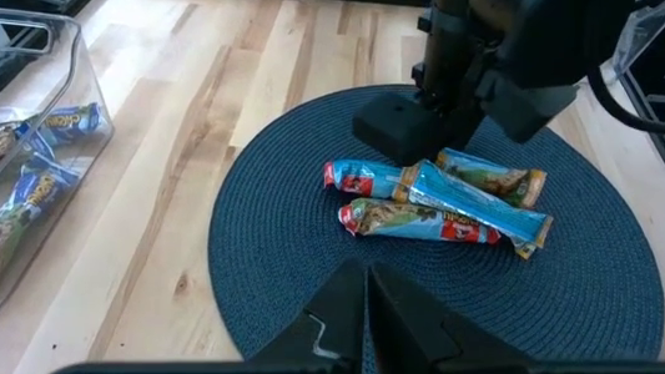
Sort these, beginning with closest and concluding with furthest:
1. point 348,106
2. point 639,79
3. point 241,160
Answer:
point 241,160
point 348,106
point 639,79

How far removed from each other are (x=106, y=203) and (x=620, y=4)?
39.2cm

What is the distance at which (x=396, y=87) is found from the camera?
1.576 feet

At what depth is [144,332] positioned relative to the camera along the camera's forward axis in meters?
0.285

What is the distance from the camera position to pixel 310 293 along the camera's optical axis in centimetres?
30.8

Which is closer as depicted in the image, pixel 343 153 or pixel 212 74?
pixel 343 153

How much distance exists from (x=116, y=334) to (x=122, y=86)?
297 mm

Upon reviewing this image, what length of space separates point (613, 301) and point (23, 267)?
1.533 feet

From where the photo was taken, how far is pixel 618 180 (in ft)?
1.321

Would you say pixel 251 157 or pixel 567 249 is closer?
pixel 567 249

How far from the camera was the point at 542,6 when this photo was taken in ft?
0.636

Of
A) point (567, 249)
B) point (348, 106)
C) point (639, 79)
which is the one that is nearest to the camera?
point (567, 249)

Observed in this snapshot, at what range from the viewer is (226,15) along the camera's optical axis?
569 millimetres

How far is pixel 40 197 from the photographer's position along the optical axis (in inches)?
13.00

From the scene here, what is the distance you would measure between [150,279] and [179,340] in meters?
0.058

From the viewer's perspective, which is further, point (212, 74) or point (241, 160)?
point (212, 74)

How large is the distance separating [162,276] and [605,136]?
1.540 feet

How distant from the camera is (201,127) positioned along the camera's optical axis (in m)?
0.424

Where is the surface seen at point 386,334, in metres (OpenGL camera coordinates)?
(0.011, -0.030, -0.081)

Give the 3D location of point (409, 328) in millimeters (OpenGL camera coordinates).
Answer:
(13, -24, -67)

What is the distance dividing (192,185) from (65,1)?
0.377 meters

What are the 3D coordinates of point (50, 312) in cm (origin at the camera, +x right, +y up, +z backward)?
(-21.0, -9.3, -29.1)

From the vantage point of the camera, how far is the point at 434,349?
0.196 ft
